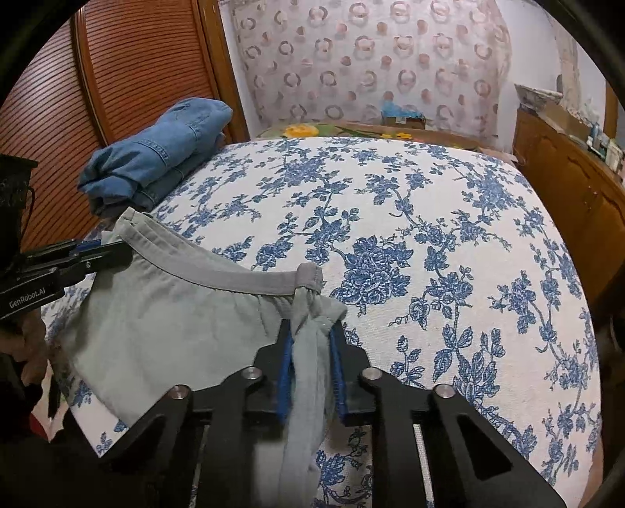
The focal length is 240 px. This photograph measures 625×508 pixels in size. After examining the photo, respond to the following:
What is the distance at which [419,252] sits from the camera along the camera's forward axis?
17.0 cm

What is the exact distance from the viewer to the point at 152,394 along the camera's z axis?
0.104 metres

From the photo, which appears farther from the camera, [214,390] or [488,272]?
[488,272]

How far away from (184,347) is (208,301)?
35 mm

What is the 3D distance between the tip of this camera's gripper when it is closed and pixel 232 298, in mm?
57

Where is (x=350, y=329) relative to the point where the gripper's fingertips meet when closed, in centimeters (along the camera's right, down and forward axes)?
(2.2, 0.1, 1.0)

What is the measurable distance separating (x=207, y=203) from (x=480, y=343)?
0.299 metres

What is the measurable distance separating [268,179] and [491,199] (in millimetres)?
269

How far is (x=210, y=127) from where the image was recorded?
322mm

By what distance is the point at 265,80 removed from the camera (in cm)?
168.2

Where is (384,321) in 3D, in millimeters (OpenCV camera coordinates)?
(44, 33, 138)

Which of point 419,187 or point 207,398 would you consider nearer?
point 207,398

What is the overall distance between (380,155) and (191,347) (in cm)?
31.4

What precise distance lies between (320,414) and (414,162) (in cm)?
30.7

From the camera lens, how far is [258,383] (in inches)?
2.83

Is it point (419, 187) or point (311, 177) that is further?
point (311, 177)

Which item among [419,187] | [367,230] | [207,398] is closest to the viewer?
[207,398]

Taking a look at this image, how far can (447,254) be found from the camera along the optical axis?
0.163 meters

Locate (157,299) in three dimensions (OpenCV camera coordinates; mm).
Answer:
(-112, 24, 150)

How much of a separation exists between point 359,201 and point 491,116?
2.059 metres

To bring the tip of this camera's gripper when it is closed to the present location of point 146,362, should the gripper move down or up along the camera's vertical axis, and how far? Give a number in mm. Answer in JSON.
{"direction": "down", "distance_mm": 25}

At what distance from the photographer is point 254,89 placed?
176.9 cm

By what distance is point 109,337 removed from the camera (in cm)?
12.9

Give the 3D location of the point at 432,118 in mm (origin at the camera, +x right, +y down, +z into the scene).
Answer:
(976, -1192, 1491)

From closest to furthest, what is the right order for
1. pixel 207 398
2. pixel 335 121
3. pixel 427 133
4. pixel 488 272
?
pixel 207 398, pixel 488 272, pixel 427 133, pixel 335 121

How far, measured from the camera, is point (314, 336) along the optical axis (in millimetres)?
108

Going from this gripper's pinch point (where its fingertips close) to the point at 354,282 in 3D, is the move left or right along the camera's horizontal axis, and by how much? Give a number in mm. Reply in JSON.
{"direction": "right", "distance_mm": 28}
